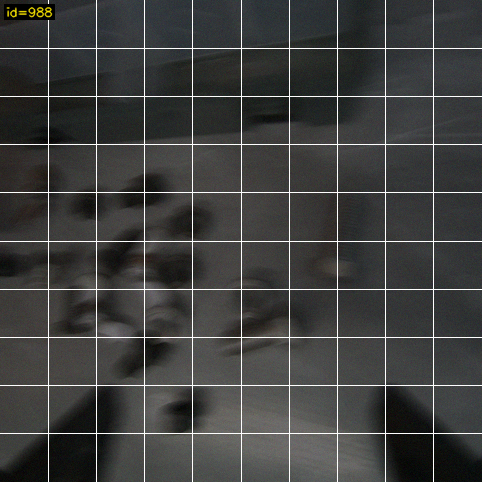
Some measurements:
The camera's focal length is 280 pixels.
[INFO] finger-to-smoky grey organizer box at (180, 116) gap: 15.7 cm
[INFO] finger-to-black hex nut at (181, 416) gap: 10.6 cm
